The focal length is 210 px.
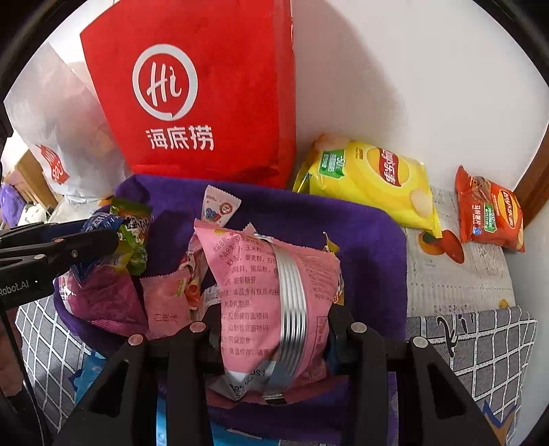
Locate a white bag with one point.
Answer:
(51, 120)

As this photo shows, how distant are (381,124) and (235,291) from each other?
27.5 cm

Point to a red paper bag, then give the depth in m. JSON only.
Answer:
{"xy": [205, 102], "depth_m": 0.150}

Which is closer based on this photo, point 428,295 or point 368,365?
point 368,365

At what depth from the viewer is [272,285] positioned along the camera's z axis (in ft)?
0.243

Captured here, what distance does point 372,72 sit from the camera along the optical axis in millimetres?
178

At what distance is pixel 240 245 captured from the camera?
8.1 centimetres

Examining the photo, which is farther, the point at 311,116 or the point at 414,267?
the point at 311,116

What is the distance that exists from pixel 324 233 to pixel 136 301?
7.57 inches

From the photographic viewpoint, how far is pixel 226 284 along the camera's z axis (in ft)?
0.254

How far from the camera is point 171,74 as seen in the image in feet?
0.420

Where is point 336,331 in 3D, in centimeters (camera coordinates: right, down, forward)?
(2.2, 3.8, 7.3)

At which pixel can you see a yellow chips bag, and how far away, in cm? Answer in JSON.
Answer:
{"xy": [377, 178], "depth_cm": 21.4}

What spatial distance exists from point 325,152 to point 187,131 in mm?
152

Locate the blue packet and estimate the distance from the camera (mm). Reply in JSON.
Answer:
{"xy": [100, 223], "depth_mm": 134}

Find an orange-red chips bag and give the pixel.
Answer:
[490,213]

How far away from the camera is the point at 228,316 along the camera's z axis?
7.1 centimetres

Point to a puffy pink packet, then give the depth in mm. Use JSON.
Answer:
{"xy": [250, 284], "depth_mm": 74}

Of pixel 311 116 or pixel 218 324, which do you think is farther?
pixel 311 116

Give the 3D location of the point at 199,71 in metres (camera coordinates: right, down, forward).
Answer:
(-0.065, -0.131, 0.125)

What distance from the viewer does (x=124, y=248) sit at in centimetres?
14.8

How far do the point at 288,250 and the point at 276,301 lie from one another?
2.6 centimetres

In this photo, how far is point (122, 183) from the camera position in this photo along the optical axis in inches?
8.92
